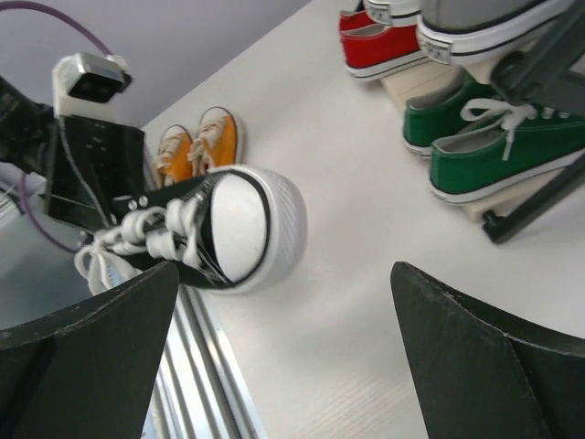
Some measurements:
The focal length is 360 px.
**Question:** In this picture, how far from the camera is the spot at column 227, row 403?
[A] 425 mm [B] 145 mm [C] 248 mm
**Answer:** A

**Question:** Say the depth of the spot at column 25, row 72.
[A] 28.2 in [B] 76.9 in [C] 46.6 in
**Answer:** A

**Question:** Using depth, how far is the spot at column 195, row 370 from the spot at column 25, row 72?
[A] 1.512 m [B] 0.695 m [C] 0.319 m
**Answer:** B

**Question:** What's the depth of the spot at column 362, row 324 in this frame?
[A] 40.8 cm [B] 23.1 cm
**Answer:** A

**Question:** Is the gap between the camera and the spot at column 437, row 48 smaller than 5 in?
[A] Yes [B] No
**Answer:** B

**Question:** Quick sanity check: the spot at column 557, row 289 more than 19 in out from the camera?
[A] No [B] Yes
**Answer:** A

